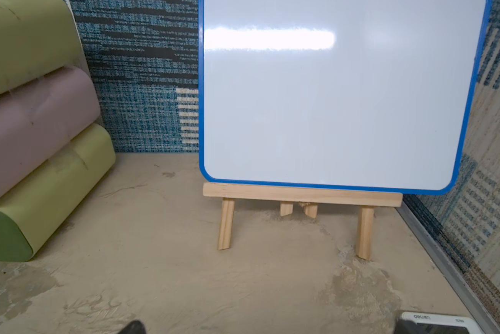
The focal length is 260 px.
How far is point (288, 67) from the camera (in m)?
0.273
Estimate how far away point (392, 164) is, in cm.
29.7
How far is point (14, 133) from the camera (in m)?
0.253
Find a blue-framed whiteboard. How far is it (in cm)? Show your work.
Pixel: (341, 52)
Endpoints: (199, 69), (474, 84)
Apparent span = sqrt((474 - 199)^2 + (84 - 69)^2) = 275 px
Physical span: about 29.8 cm
Depth = focal length * physical span / apparent span = 260 * 29.8 / 275 = 28.2 cm
